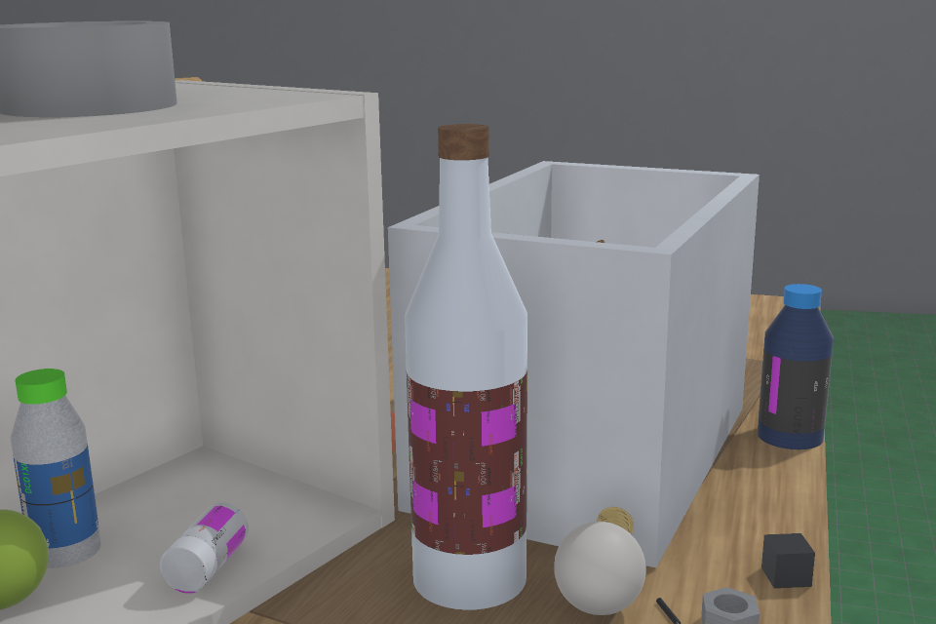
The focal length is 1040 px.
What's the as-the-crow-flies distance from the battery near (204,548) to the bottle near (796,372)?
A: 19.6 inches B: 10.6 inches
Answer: A: 19.6 inches
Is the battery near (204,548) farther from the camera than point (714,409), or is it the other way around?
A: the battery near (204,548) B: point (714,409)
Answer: B: point (714,409)
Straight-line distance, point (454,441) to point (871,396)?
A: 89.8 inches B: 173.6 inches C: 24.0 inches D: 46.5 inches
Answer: A: 89.8 inches
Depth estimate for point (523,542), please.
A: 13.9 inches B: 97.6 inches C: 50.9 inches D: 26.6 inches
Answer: D: 26.6 inches
